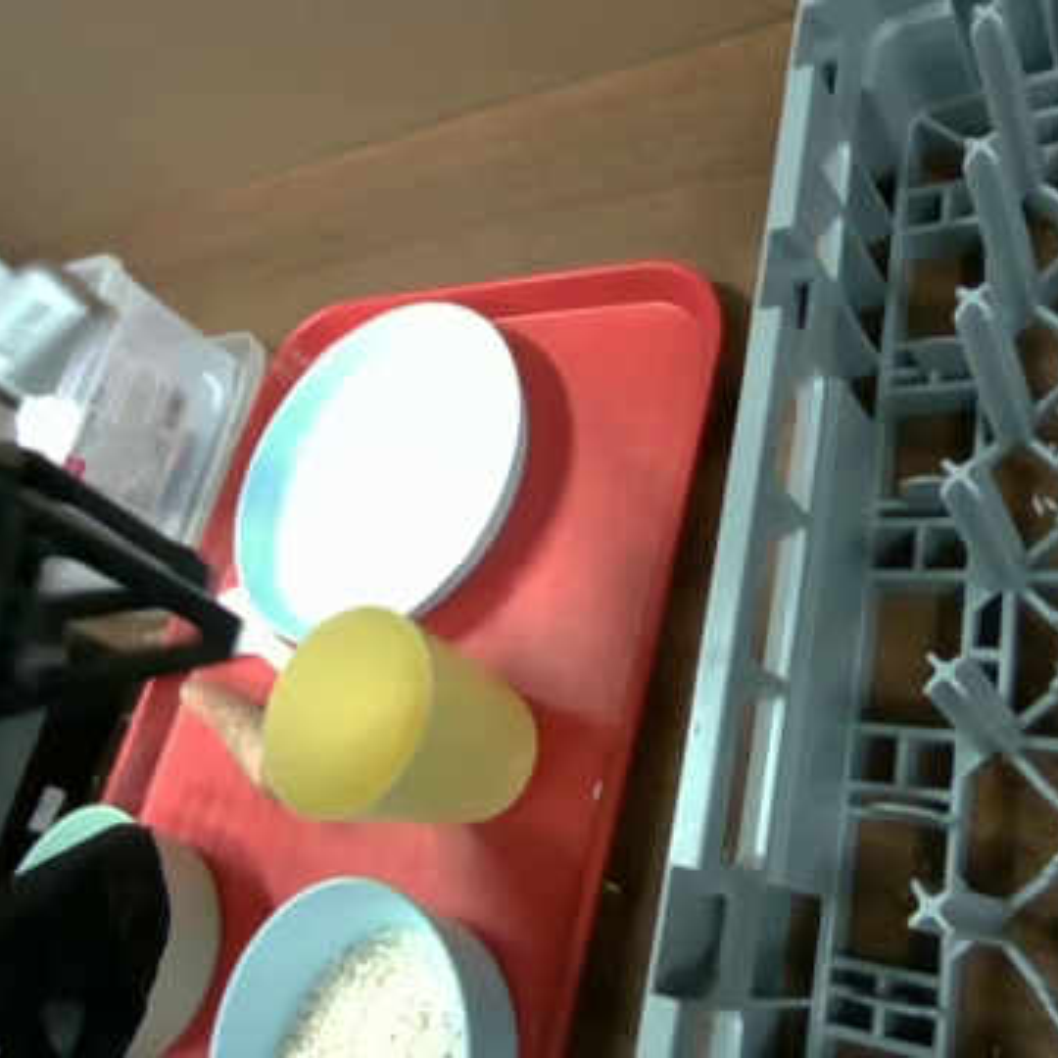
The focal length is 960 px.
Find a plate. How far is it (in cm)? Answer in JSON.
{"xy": [380, 483], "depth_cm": 48.4}
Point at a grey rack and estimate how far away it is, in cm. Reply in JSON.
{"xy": [941, 163], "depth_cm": 38.0}
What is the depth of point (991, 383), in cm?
28.8
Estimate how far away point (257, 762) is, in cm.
41.6
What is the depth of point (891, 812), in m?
0.291
